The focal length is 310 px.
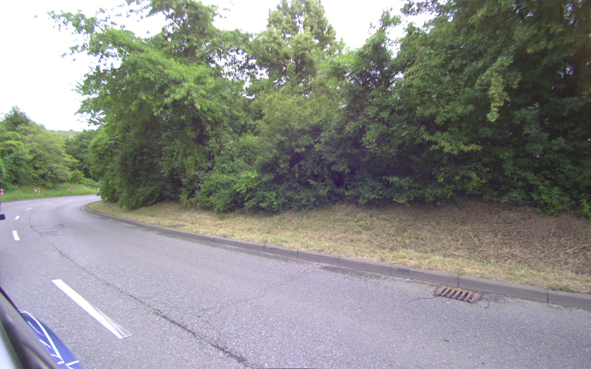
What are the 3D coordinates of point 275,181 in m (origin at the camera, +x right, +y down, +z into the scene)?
(-0.54, -0.07, 10.63)

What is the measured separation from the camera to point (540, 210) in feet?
19.6

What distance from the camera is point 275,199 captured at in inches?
391

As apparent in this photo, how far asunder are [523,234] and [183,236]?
8429mm

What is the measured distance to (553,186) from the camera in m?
5.88

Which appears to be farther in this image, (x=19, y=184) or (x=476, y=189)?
(x=19, y=184)

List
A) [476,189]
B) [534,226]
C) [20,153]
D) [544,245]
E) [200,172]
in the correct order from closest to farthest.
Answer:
1. [544,245]
2. [534,226]
3. [476,189]
4. [200,172]
5. [20,153]

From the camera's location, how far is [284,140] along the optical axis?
900 centimetres

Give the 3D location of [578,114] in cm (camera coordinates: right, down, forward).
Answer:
(538, -125, 575)

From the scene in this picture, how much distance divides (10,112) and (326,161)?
6104cm

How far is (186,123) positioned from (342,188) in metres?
7.67

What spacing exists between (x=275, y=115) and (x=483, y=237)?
18.7 feet

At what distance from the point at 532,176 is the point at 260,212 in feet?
24.3

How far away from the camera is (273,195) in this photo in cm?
988

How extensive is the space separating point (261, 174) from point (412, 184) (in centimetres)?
540

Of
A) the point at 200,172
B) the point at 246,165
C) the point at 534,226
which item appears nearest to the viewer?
the point at 534,226

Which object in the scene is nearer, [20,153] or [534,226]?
[534,226]

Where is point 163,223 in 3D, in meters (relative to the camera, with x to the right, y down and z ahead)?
(-5.06, 1.52, 12.18)

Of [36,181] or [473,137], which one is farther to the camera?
[36,181]

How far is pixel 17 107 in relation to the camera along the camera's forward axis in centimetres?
4909

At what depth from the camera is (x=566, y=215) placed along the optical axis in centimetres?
563

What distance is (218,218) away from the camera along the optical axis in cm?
1168

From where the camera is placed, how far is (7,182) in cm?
3938
